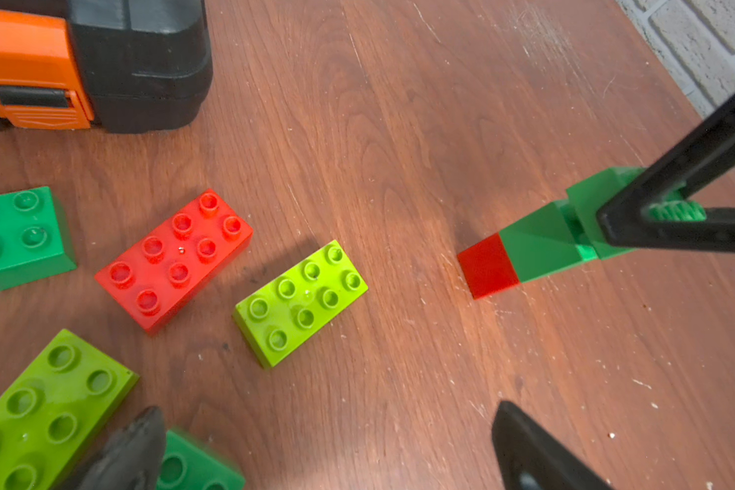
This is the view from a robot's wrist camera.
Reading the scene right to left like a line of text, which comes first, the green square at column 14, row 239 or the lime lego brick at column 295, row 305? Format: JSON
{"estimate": "the lime lego brick"}
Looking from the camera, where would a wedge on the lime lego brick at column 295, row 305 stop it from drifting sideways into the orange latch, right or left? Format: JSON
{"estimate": "left"}
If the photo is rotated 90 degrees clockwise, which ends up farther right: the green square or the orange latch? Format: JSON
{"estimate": "the orange latch"}
